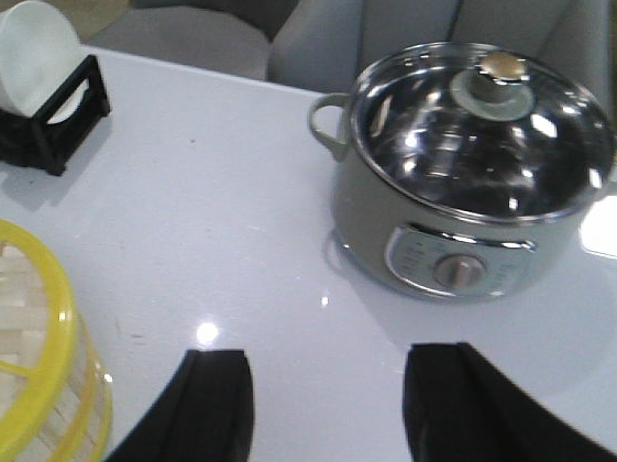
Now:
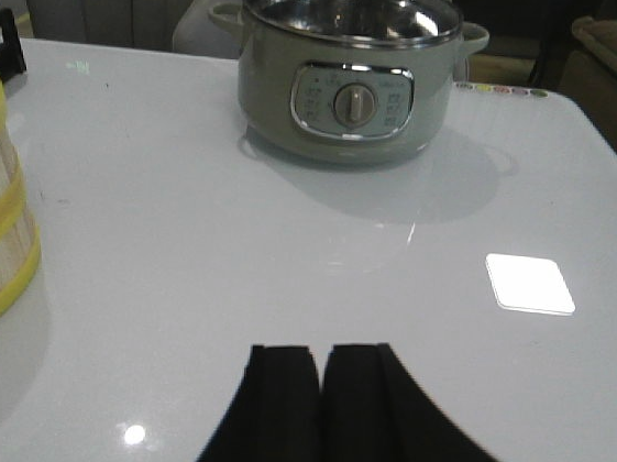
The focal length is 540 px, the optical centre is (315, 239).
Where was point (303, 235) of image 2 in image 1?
[379, 415]
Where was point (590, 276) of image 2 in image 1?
out of view
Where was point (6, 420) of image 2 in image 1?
out of view
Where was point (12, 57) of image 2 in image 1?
[97, 104]
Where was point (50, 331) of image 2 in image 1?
out of view
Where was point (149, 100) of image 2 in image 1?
[234, 166]
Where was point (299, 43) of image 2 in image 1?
[404, 203]
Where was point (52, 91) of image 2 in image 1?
[135, 146]
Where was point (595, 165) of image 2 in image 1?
out of view
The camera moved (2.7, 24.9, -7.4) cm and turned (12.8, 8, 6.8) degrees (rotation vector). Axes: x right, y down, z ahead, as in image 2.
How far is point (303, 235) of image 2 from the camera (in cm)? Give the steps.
Match in image 1: (379, 415)
Lens distortion: small
Without the rotation = (379, 415) rotated by (-12.8, -8, -6.8) degrees = (336, 553)
Parallax in y = 553 − 235 = 318 px
Pixels from centre = 553 − 239 = 314 px
Depth = (focal length × move down − pixels from centre × move ahead) / parallax = (540 × 24.9 − 314 × (-7.4)) / 318 = (13446 − (-2323.6)) / 318 = 15769.6 / 318 = 49.6 cm
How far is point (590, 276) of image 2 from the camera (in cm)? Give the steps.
Match in image 1: out of view, so can't triangulate
Estimated depth ≈ 49.0 cm
